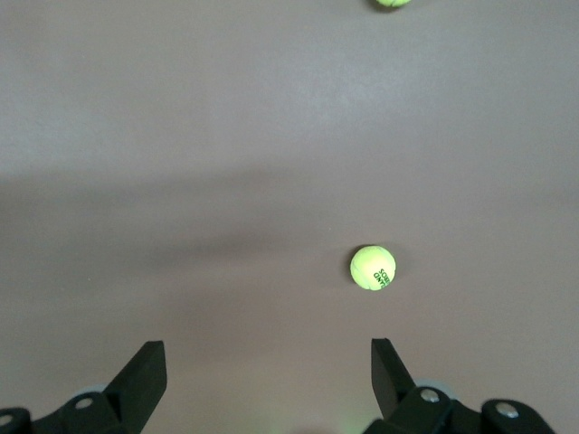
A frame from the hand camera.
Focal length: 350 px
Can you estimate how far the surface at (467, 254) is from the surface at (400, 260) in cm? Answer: 11.1 centimetres
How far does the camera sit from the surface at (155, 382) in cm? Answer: 13.8 centimetres
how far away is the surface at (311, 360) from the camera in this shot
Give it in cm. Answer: 62.6 centimetres
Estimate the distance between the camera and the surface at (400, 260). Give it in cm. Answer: 57.7 centimetres
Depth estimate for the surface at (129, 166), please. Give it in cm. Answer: 53.7 centimetres
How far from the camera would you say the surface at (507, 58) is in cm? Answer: 49.6 centimetres
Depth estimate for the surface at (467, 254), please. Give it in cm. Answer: 57.4 centimetres
